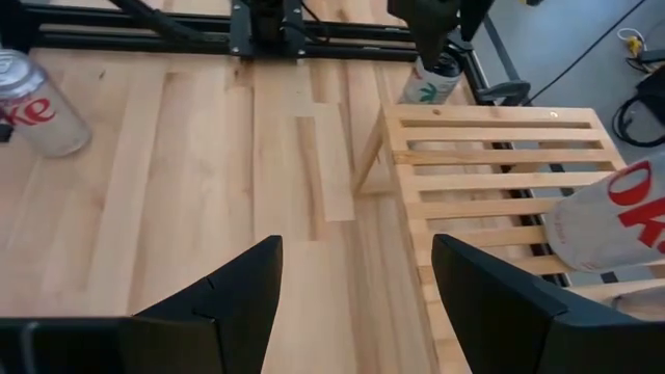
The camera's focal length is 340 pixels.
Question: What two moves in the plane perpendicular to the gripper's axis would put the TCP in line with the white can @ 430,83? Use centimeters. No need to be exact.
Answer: The alignment correction needed for the white can @ 430,83 in the gripper frame is 11 cm right and 3 cm up.

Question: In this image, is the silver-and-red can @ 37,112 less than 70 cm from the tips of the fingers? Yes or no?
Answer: yes

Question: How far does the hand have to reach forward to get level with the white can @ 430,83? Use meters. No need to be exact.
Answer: To be level with the white can @ 430,83, the gripper must still advance 0.33 m.

